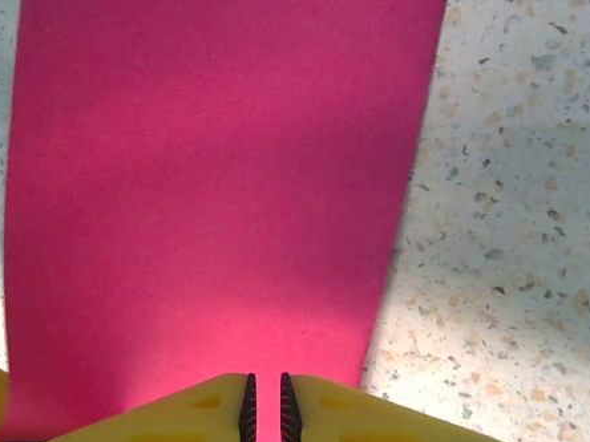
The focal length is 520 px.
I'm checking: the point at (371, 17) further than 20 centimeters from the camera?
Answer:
no
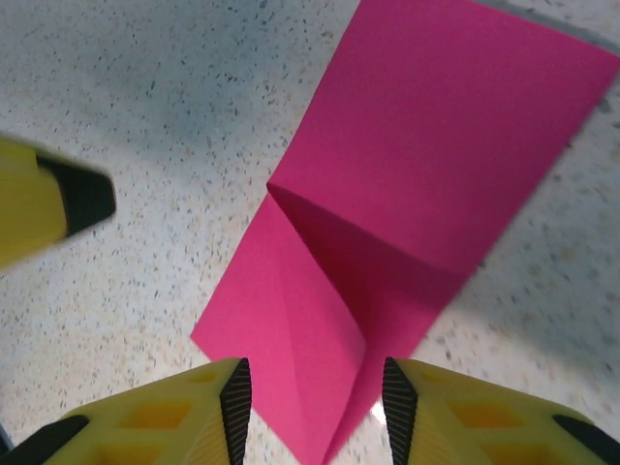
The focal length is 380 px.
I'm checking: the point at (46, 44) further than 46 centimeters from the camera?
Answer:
no
